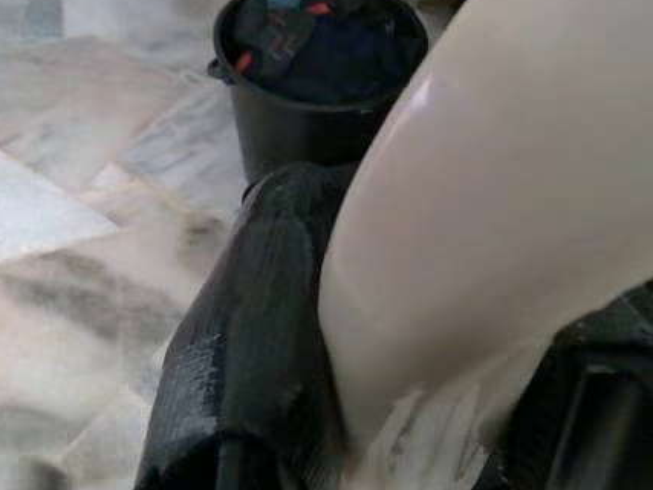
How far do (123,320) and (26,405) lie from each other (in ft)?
0.514

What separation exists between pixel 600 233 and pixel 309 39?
770 millimetres

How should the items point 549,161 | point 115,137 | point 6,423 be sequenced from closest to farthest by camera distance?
point 549,161, point 6,423, point 115,137

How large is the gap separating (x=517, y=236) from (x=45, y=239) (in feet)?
3.187

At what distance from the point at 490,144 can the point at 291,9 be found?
817mm

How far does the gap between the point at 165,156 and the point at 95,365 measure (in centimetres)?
36.9

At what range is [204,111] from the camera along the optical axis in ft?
3.602

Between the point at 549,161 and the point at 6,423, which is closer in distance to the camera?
the point at 549,161

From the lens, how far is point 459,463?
0.077m

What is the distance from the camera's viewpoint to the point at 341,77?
0.785 metres

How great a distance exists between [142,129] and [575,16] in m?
1.079

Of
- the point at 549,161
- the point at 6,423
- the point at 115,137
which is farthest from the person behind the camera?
the point at 115,137

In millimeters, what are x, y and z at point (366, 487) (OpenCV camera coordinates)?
(5, 30, 79)

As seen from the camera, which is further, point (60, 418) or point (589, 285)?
point (60, 418)

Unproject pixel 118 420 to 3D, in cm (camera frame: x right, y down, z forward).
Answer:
(-26.3, 22.0, 79.6)

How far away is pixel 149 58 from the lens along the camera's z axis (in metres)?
1.169

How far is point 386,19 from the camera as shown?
0.843 meters

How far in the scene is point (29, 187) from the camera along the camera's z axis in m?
0.986

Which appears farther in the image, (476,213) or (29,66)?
(29,66)

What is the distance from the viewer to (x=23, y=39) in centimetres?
118.4

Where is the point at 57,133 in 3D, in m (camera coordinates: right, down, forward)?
(-0.464, -0.191, 1.051)

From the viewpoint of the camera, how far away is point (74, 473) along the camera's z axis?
2.487ft

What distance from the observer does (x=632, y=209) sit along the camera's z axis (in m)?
0.065
